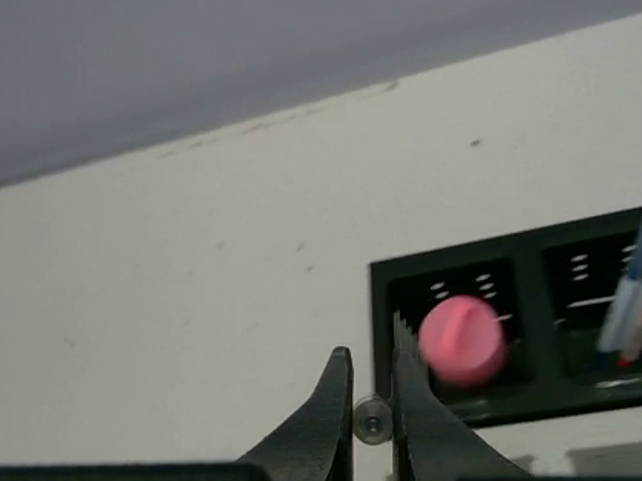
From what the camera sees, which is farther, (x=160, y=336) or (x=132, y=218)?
(x=132, y=218)

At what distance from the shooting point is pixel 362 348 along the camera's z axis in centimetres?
48.7

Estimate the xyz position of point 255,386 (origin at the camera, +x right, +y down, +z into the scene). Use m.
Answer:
(-0.055, 0.124, 0.510)

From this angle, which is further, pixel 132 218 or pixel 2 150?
pixel 2 150

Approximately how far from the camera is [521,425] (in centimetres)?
28.4

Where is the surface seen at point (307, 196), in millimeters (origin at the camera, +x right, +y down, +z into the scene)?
(-13, -42, 598)

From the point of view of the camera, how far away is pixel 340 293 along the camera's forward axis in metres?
0.52

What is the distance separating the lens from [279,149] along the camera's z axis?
2.126 ft

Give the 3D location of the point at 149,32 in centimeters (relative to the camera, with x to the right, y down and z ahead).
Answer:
(-17.5, -21.3, 65.1)

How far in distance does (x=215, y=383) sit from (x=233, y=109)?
1.099ft

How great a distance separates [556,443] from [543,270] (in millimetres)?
94

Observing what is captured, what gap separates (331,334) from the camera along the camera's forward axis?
506 millimetres

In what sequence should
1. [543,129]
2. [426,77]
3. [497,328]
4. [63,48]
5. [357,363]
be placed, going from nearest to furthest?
1. [497,328]
2. [357,363]
3. [543,129]
4. [426,77]
5. [63,48]

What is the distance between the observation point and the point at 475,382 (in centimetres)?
30.4

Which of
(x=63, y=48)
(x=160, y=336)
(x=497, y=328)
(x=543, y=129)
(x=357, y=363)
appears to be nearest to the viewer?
(x=497, y=328)

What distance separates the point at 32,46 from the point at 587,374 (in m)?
0.64

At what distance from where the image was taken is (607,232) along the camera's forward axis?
31.6 centimetres

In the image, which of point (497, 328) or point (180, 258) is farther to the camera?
point (180, 258)

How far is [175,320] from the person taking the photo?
0.58m

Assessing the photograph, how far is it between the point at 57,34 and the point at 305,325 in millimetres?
407

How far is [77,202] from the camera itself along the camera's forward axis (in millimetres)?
737

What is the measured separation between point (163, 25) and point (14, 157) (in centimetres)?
31.6

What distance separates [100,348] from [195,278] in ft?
0.38
